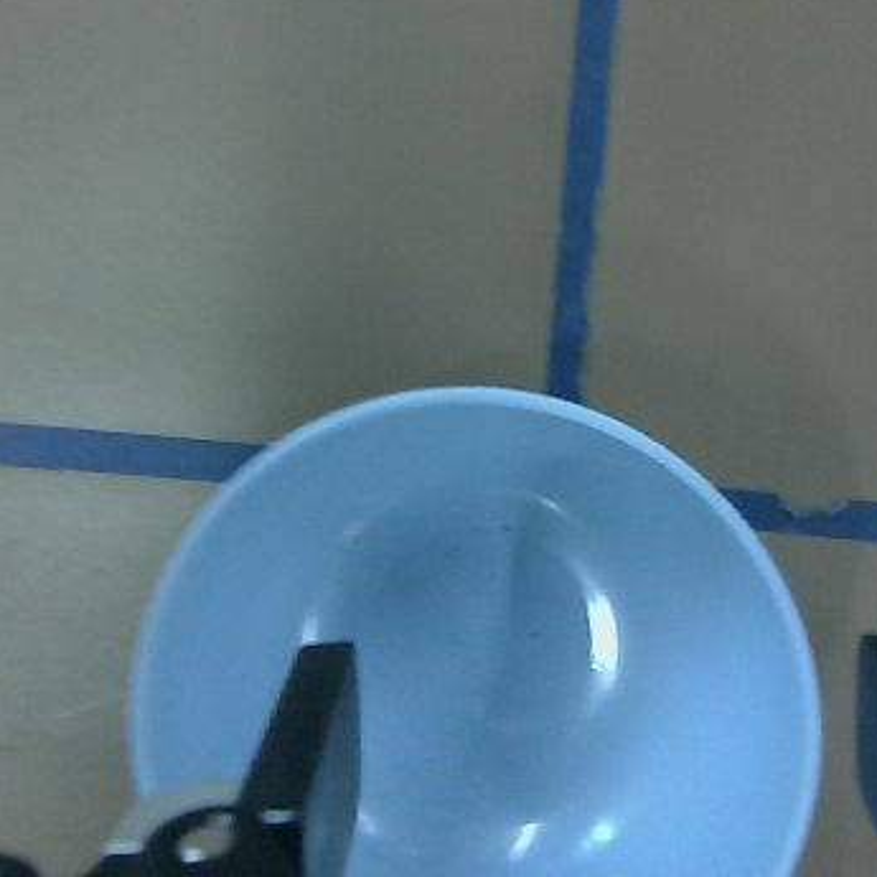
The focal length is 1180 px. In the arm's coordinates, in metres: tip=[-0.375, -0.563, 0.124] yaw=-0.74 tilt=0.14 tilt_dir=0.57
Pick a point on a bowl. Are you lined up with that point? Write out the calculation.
Bowl: pixel (588, 672)
Going straight down, the gripper lands at: (554, 534)
Error right in the image ≈ 0.008 m
Error up in the image ≈ -0.033 m
Image right, in the arm's axes = (cos(yaw), sin(yaw)) = (cos(-0.74), sin(-0.74)) = (0.738, -0.674)
Image up, in the arm's axes = (-sin(yaw), cos(yaw)) = (0.674, 0.738)
Move = error right × image right + error up × image up = 0.008 × (0.738, -0.674) + (-0.033) × (0.674, 0.738) = (-0.016, -0.030) m
Target = tip + move = (-0.375, -0.563) + (-0.016, -0.030) = (-0.391, -0.593) m
Length of the move = √((-0.016)² + (-0.030)²) = 0.034 m
Lined up (within 0.02 m)? 0.034 ≥ 0.02, so no
